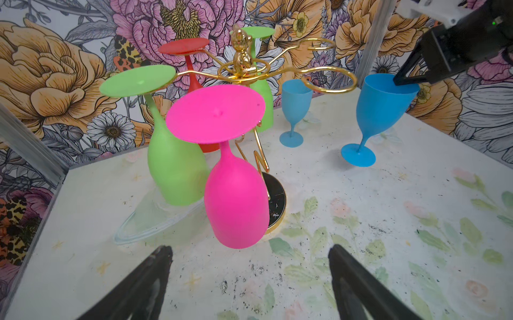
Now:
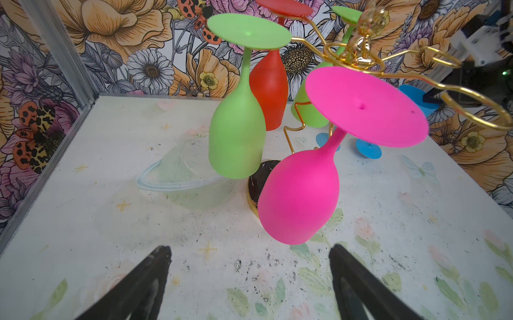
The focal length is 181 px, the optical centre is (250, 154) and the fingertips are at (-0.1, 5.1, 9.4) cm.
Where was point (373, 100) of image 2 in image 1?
[230, 105]
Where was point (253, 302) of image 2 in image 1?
[245, 317]
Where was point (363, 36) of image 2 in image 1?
[240, 52]
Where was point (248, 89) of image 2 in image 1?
[164, 124]
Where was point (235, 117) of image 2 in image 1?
[163, 152]
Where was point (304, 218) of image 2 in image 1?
[241, 218]
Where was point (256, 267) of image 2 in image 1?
[242, 282]
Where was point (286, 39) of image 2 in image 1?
[170, 76]
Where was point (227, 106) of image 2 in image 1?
[154, 145]
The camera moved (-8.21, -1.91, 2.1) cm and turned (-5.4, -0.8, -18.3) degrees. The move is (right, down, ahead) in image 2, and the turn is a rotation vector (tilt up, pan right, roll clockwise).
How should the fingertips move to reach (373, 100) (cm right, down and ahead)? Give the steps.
In image 1: (230, 105)
Lens distortion: small
Without the rotation = (230, 105) rotated by (5.4, 0.8, 18.3) degrees = (252, 83)
Disparity in x = 252 - 373 = -121 px
Pixels from centre = 252 - 250 = 2 px
Depth = (focal length * move right - pixels from centre * move ahead) / disparity = (181 * (-8.21) - 2 * 2.1) / (-121) = (-1486.01 - 4.2) / (-121) = -1490.21 / (-121) = 12.3 cm
Right of the camera: about 8.4 cm
Down from the camera: about -3.4 cm
Offset = (right, down, depth) - fingertips = (8.4, -3.4, 12.3) - (-0.1, 5.1, 9.4) = (8.5, -8.5, 2.9) cm
Is that point where the fingertips would close? no
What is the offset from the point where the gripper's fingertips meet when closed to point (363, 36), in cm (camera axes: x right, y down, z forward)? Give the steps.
In image 1: (240, 52)
Lens distortion: small
Without the rotation = (240, 52) rotated by (5.4, 0.8, 18.3) degrees = (279, 31)
Disparity in x = 279 - 363 = -84 px
Pixels from centre = 279 - 250 = 29 px
Depth = (focal length * move right - pixels from centre * move ahead) / disparity = (181 * (-8.21) - 29 * 2.1) / (-84) = (-1486.01 - 60.9) / (-84) = -1546.91 / (-84) = 18.4 cm
Right of the camera: about 11.6 cm
Down from the camera: about -11.2 cm
Offset = (right, down, depth) - fingertips = (11.6, -11.2, 18.4) - (-0.1, 5.1, 9.4) = (11.7, -16.3, 9.0) cm
Is that point where the fingertips would close? no
